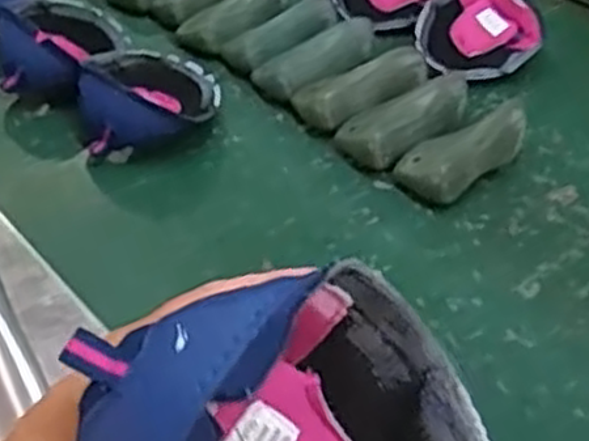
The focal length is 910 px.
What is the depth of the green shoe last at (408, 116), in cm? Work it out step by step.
Endpoints: (347, 157), (467, 82)
Real size ≈ 14.4 cm
Size in pixels = √((467 - 347)² + (157 - 82)²) = 142 px
Depth = focal length × real size / size in pixels = 910 × 14.4 / 142 = 92.3 cm
